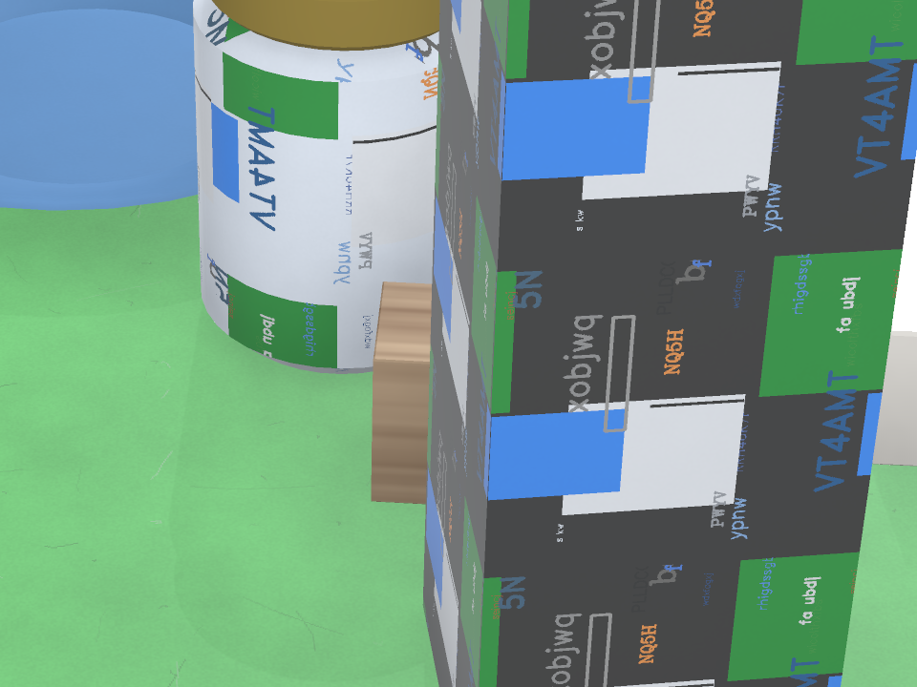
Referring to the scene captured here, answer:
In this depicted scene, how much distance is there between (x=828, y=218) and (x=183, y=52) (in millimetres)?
340

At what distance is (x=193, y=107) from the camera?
2.494ft

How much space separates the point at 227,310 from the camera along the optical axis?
67.1cm

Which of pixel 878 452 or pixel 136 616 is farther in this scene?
pixel 878 452

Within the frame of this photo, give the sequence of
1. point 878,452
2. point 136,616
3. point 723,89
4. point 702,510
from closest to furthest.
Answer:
point 723,89, point 702,510, point 136,616, point 878,452

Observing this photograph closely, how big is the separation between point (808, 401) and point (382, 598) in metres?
0.142

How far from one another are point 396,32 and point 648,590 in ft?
0.515

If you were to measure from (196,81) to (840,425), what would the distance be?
20.7 centimetres

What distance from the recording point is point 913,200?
67.3 centimetres

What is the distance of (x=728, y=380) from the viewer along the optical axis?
493 mm

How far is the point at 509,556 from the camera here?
509 mm

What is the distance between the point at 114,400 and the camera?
0.663 m

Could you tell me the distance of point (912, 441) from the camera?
0.647m

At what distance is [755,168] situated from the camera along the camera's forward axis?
18.44 inches

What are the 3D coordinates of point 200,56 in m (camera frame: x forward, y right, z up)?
(0.642, -0.057, 0.063)

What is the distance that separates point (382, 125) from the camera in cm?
62.9

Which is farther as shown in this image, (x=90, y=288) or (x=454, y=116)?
(x=90, y=288)

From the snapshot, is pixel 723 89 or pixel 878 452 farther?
pixel 878 452

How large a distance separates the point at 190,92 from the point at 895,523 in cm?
23.6

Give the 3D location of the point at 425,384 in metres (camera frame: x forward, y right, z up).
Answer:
(0.616, -0.007, -0.009)

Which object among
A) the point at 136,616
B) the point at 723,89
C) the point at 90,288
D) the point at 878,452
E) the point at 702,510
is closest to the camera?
the point at 723,89

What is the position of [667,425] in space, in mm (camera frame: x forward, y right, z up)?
(497, 36, -14)
